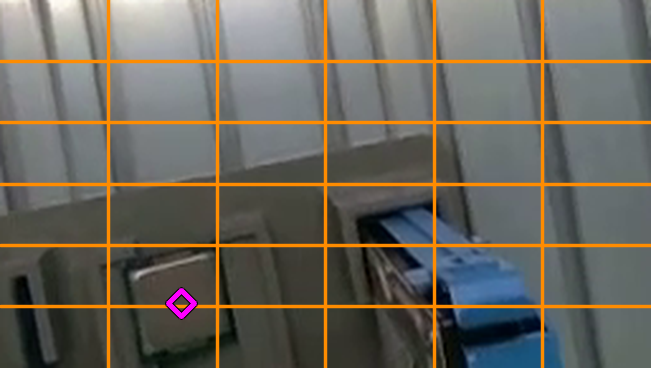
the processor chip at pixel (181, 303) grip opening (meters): 0.031
